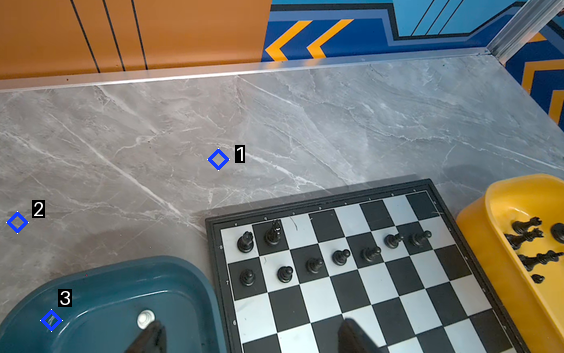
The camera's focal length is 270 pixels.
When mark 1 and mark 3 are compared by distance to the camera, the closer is mark 3.
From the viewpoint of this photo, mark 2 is 10.4 in away.
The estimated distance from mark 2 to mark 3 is 4.7 in.
